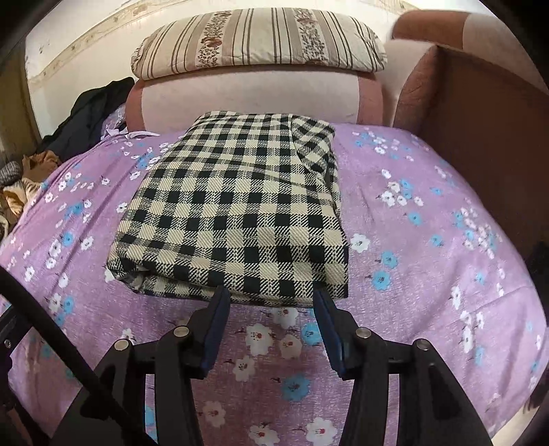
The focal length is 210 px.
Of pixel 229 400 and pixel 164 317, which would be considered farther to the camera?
pixel 164 317

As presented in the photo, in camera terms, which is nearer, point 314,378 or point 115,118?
point 314,378

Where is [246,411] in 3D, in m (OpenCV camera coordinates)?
(-0.018, 0.128, 0.114)

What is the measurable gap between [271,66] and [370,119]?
0.33 meters

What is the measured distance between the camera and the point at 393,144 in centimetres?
42.0

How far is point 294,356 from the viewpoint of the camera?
14.5 centimetres

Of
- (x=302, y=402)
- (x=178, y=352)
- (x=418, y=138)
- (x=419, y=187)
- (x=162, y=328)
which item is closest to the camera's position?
(x=178, y=352)

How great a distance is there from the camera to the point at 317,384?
0.423ft

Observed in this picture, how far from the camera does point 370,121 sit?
52.1 cm

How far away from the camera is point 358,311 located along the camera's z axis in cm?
17.0

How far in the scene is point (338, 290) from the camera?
0.497 ft

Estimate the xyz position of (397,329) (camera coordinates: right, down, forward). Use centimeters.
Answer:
(11.3, 8.4, 15.1)

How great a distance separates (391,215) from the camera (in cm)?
25.1

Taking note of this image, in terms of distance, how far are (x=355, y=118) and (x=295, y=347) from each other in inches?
23.95

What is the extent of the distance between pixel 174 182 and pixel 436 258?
1.029 feet

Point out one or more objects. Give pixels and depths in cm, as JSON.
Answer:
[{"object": "checked garment", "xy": [237, 212], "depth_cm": 18.4}, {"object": "purple sheet", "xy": [429, 240], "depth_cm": 22.0}]

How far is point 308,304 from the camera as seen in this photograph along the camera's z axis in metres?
0.17

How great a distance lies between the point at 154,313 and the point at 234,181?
15.1 centimetres
